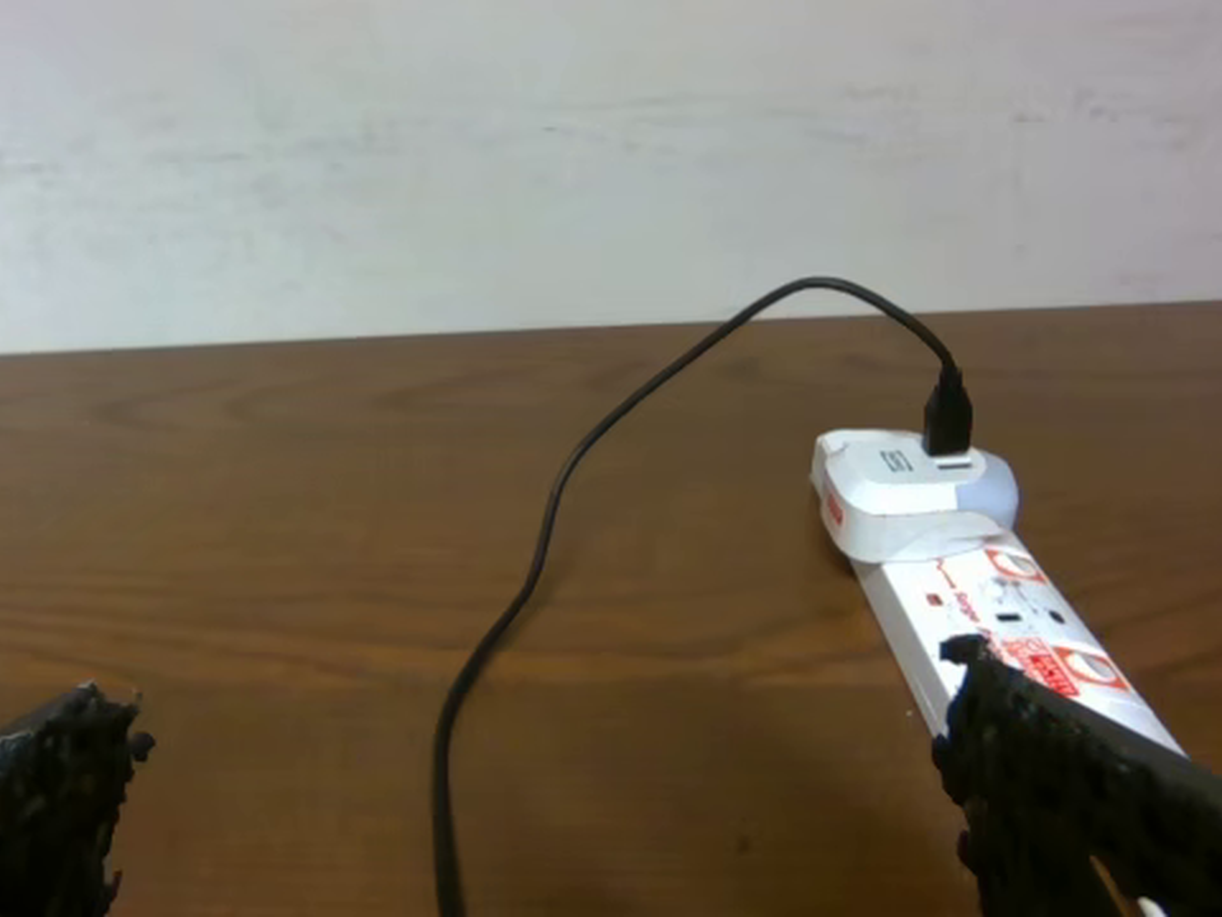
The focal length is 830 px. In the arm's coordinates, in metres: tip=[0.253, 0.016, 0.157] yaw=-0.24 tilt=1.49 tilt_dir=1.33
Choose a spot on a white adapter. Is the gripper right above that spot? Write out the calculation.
White adapter: at (917, 510)
Going straight down, the gripper lands: below the image
Gap right in the image ≈ 0.148 m
Gap up in the image ≈ 0.203 m
Image right, in the arm's axes = (cos(yaw), sin(yaw)) = (cos(-0.24), sin(-0.24)) = (0.971, -0.238)
Image up, in the arm's axes = (-sin(yaw), cos(yaw)) = (0.238, 0.971)
Move = gap right · image right + gap up · image up = 0.148 · (0.971, -0.238) + 0.203 · (0.238, 0.971) = (0.192, 0.162) m
Target = tip + move = (0.253, 0.016) + (0.192, 0.162) = (0.445, 0.178) m
Distance to move = √(0.192² + 0.162²) = 0.251 m
Lined up (within 0.02 m)? 0.251 ≥ 0.02, so no
